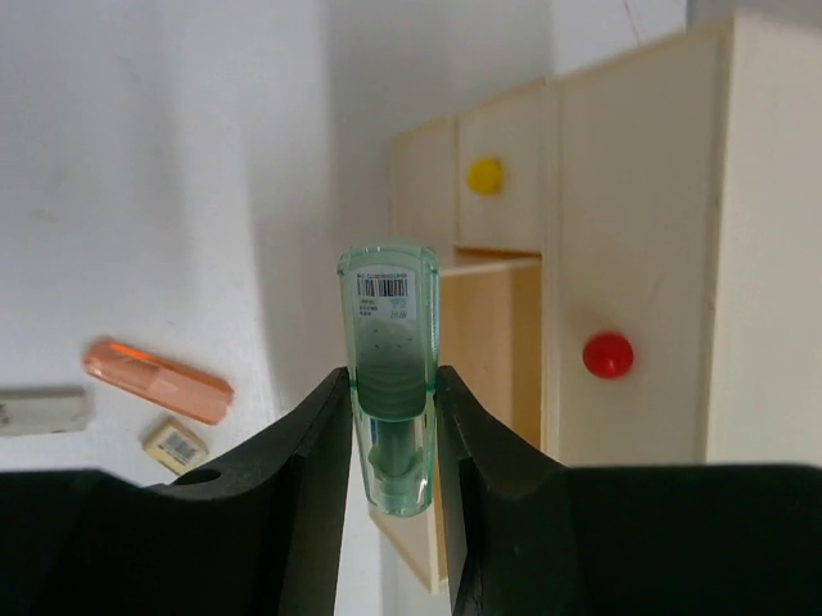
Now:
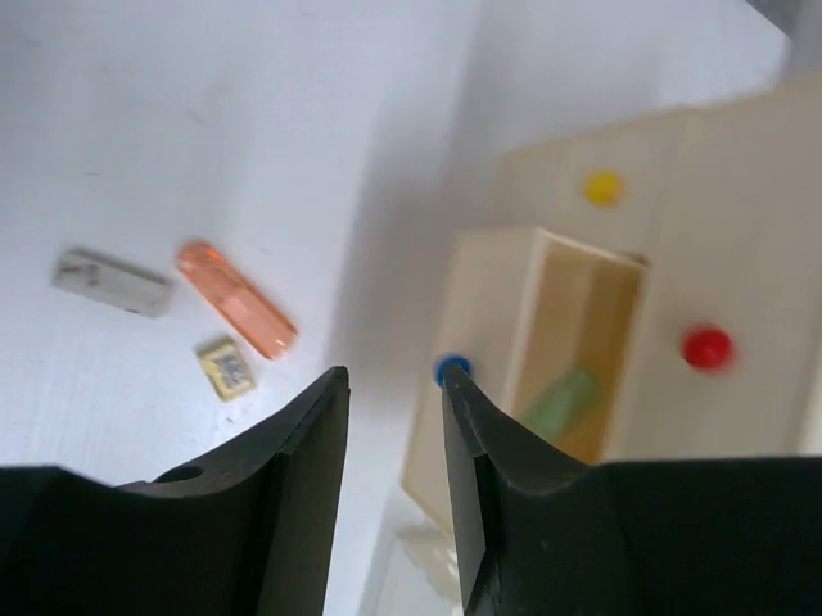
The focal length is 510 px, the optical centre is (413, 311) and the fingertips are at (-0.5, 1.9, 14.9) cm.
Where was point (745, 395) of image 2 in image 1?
[650, 399]
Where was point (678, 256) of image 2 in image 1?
[565, 252]
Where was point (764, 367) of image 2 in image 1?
[660, 370]
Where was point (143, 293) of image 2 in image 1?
[62, 411]
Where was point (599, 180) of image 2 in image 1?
[479, 167]
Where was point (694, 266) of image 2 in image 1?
[581, 263]
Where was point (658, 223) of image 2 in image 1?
[539, 215]
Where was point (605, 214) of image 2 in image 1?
[492, 205]
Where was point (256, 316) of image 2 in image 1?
[185, 390]
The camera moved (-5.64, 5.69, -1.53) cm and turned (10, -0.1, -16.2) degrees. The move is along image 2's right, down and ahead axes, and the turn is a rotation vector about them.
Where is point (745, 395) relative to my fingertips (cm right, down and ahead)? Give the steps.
In image 1: (650, 399)
Lens distortion: small
Corrected for the turn = (650, 399) rotated by (-10, 0.1, 16.2) degrees = (616, 562)
Shift in y = 562 - 395 = 167 px
Pixels from centre = 562 - 311 = 251 px
Depth = (focal length × move down - pixels from centre × move ahead) / shift = (510 × 5.69 - 251 × (-1.53)) / 167 = (2901.9 - (-384.03)) / 167 = 3285.93 / 167 = 19.7 cm
Right of the camera ≈ 13.1 cm
Down from the camera ≈ 3.3 cm
Offset = (right, down, depth) - fingertips = (13.1, 3.3, 19.7) - (-0.5, 1.9, 14.9) = (13.6, 1.4, 4.8) cm
Between the fingers? no
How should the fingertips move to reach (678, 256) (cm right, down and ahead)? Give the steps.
In image 1: (565, 252)
Lens distortion: small
Corrected for the turn = (565, 252) rotated by (-10, 0.1, 16.2) degrees = (564, 385)
Shift in y = 385 - 256 = 129 px
Pixels from centre = 385 - 311 = 74 px
Depth = (focal length × move down - pixels from centre × move ahead) / shift = (510 × 5.69 - 74 × (-1.53)) / 129 = (2901.9 - (-113.22)) / 129 = 3015.12 / 129 = 23.4 cm
Right of the camera ≈ 12.4 cm
Down from the camera ≈ -2.6 cm
Offset = (right, down, depth) - fingertips = (12.4, -2.6, 23.4) - (-0.5, 1.9, 14.9) = (12.9, -4.5, 8.5) cm
Between the fingers? no
